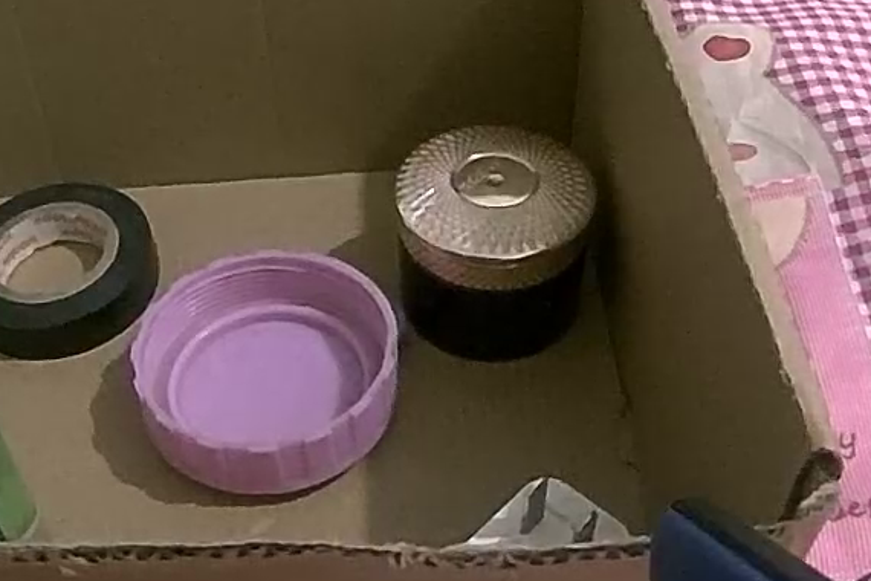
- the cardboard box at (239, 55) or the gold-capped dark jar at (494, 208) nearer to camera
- The gold-capped dark jar is in front.
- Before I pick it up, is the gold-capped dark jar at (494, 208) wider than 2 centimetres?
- yes
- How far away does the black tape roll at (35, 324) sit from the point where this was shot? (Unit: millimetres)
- It's 328 millimetres away.
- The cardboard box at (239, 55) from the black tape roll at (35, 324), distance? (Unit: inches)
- The distance is about 4.1 inches.
